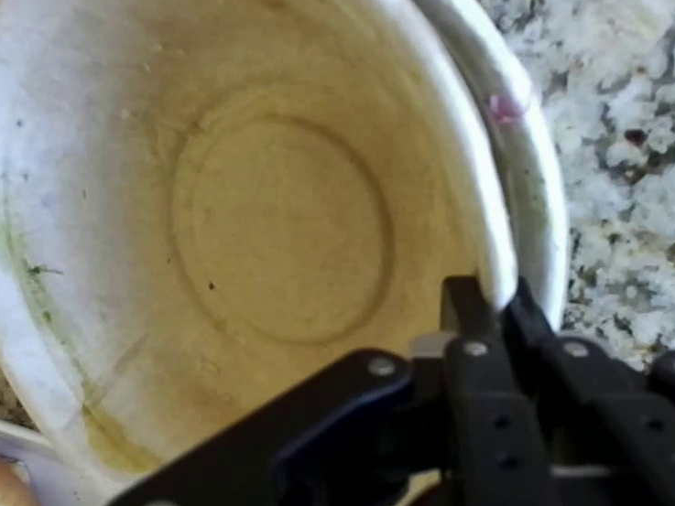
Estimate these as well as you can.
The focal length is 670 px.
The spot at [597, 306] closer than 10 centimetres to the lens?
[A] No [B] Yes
A
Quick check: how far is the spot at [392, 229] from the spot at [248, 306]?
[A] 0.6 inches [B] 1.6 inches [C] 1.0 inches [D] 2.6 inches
D
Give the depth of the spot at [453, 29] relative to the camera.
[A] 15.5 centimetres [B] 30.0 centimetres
A
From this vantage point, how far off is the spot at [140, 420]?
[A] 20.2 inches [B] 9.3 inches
B
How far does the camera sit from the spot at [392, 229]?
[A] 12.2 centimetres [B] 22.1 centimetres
B
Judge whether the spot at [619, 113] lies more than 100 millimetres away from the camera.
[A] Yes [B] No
A
